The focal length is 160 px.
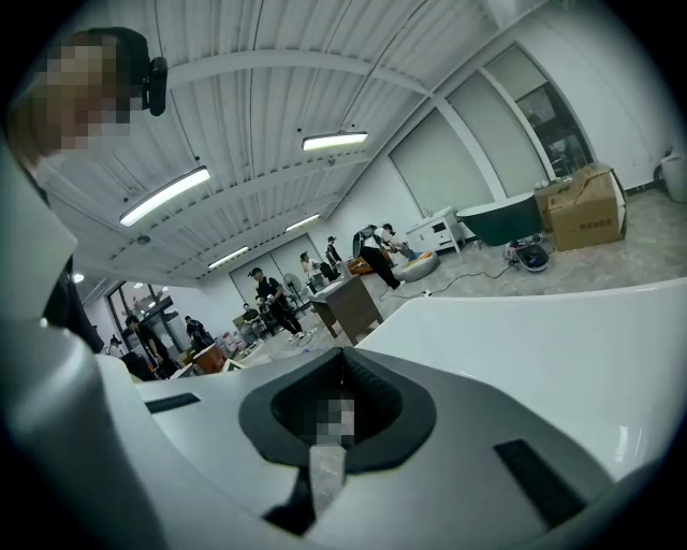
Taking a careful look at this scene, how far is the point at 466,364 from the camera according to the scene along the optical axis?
0.697 metres

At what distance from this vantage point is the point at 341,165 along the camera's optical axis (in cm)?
310.6

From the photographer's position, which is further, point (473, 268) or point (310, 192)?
point (310, 192)

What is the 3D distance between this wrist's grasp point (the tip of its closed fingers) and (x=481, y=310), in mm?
778

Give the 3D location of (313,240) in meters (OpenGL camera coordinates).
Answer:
(-1.032, 0.951, -5.066)

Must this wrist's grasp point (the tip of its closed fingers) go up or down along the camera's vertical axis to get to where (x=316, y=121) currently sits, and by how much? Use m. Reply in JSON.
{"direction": "up", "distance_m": 2.179}

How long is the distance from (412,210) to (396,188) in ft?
2.115

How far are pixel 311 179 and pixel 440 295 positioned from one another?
3.504 meters

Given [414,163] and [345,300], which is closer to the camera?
[345,300]

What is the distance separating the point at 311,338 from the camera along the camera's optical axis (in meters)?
2.724

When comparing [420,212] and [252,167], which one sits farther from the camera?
[420,212]

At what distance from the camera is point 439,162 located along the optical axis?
256.9cm

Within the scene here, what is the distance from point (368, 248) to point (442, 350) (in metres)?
1.932

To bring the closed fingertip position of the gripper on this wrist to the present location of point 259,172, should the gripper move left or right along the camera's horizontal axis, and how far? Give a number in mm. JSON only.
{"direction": "left", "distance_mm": 1422}

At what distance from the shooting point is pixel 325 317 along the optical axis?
7.387 feet

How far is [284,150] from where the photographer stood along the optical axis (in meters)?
2.122

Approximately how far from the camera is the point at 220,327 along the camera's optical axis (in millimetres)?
4179

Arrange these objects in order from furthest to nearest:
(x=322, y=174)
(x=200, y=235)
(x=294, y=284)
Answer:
(x=294, y=284), (x=322, y=174), (x=200, y=235)

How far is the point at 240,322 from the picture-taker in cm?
438.0

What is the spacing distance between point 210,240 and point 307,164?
2798mm

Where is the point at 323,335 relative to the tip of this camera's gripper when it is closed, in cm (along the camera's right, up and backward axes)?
(-37.9, -105.1, -251.5)

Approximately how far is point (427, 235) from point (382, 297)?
1550 mm

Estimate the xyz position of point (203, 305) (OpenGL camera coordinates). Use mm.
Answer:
(-4321, -1074, -3946)

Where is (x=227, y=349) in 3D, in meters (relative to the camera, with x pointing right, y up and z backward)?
(-3.688, -2.457, -4.088)

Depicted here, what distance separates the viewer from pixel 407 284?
2786 millimetres

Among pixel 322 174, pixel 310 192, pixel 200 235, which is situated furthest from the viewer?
pixel 310 192

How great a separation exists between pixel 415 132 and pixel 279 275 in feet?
16.508
